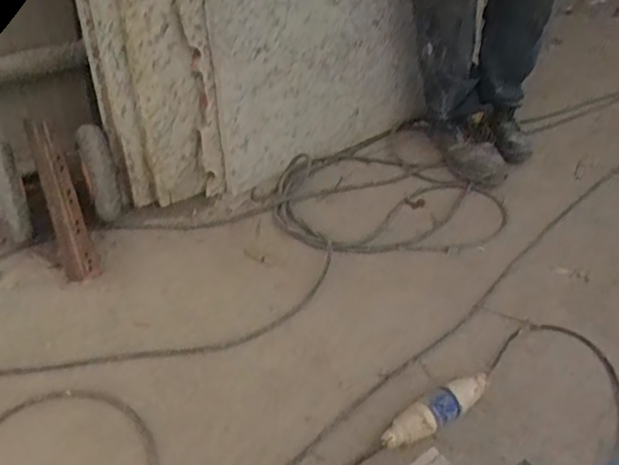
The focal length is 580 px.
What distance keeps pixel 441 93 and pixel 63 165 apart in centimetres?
85.9

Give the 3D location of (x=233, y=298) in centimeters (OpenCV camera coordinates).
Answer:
(-13.7, 11.9, 104.8)

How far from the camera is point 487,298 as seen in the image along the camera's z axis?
107.9 centimetres

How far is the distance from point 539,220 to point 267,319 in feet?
2.32

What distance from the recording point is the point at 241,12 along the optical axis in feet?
3.53

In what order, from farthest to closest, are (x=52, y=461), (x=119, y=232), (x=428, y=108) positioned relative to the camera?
(x=428, y=108) → (x=119, y=232) → (x=52, y=461)

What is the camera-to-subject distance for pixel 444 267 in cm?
116.4

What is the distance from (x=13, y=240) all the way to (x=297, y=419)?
612mm

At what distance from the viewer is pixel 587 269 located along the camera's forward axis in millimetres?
1172

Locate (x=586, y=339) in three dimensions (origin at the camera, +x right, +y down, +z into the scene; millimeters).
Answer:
(500, 193, 1046)

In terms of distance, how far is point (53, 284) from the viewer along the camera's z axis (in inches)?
40.39

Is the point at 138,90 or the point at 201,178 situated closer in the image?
the point at 138,90

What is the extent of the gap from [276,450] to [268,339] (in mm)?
190

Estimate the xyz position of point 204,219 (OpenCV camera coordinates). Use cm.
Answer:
(-22.1, -2.7, 121.6)

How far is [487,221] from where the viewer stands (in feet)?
4.26

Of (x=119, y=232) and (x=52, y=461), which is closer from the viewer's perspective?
(x=52, y=461)

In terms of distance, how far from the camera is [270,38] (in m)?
1.15

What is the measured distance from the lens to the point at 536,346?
3.337ft

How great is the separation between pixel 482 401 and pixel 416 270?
1.046 feet

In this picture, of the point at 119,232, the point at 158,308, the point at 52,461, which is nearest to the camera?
the point at 52,461

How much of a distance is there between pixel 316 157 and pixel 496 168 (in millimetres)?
430

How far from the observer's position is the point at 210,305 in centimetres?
103.0

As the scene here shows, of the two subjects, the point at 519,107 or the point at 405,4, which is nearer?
the point at 405,4
